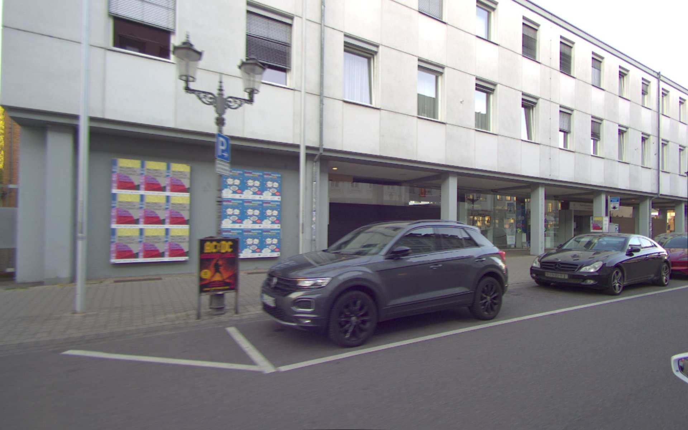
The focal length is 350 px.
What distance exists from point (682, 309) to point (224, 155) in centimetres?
850

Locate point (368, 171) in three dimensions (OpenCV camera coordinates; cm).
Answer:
(91, -187, 1488)

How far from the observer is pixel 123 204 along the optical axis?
8901 mm

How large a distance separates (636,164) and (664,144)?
515 centimetres

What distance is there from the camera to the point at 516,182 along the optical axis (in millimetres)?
18603

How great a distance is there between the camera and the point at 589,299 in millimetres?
7309

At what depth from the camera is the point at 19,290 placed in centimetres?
702

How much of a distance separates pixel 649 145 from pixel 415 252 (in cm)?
2753

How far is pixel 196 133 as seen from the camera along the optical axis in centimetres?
925

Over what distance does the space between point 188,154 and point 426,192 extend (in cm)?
1702

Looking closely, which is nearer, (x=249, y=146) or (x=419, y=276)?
(x=419, y=276)

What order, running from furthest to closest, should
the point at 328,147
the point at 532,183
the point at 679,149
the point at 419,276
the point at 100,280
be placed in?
the point at 679,149 > the point at 532,183 > the point at 328,147 > the point at 100,280 > the point at 419,276

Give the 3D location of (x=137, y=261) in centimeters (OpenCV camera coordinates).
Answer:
(-545, 110, 917)

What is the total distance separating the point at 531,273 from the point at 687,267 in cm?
604

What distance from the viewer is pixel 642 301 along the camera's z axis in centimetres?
698

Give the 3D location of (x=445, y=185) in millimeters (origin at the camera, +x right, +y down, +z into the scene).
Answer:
(4092, -1259, 14514)

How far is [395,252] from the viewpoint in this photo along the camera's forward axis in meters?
4.80

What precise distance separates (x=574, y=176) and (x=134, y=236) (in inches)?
796

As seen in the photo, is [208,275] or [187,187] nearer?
[208,275]

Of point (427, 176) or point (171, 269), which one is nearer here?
point (171, 269)

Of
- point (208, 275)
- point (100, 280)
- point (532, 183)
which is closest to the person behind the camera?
point (208, 275)

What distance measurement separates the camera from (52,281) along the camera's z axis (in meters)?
7.86

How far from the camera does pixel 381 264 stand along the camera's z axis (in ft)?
15.2
